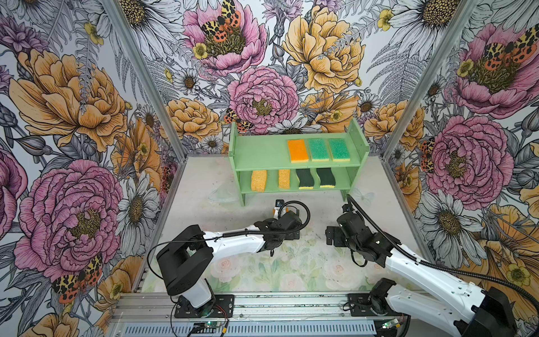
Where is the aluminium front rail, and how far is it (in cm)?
(262, 305), 76.5 cm
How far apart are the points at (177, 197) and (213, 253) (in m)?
0.69
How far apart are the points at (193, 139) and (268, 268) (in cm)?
80.7
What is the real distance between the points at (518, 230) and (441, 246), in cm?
30.9
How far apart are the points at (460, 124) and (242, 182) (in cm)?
87.2
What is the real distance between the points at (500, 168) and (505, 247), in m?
0.24
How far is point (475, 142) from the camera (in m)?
0.73
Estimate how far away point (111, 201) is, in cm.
73.9
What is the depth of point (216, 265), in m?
0.85
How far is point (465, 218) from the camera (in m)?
0.76
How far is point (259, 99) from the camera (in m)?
1.03
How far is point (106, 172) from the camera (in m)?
0.72
